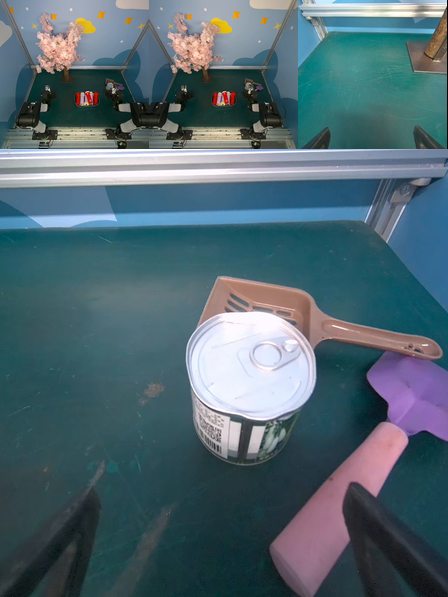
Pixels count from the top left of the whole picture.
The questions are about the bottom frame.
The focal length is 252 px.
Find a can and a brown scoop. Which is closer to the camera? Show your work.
Can: at (250, 389), depth ≈ 14.2 cm
Brown scoop: at (314, 317), depth ≈ 23.1 cm
Comparison: 14.2 < 23.1
Answer: can
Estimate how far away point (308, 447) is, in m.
0.184
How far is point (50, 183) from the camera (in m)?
0.320
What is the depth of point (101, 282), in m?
0.305
